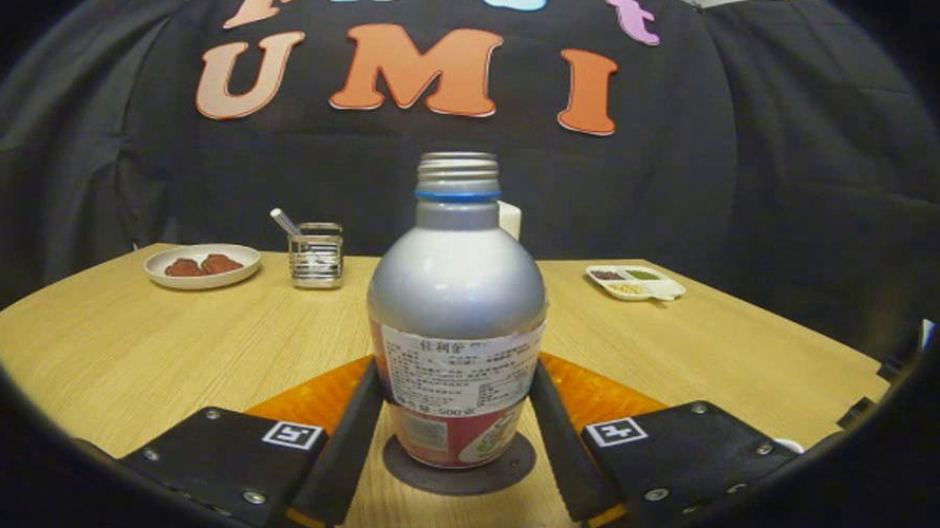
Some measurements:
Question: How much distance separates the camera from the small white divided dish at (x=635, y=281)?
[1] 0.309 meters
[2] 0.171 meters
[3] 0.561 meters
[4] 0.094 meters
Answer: 3

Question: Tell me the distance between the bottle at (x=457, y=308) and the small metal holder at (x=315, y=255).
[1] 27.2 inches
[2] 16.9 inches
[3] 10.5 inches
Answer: 2

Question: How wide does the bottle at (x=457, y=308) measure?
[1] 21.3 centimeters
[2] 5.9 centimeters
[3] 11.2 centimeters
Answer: 2

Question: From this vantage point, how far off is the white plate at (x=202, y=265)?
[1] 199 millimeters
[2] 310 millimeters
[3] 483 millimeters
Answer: 3

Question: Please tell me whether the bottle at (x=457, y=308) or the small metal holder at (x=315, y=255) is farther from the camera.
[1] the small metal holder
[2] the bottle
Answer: 1

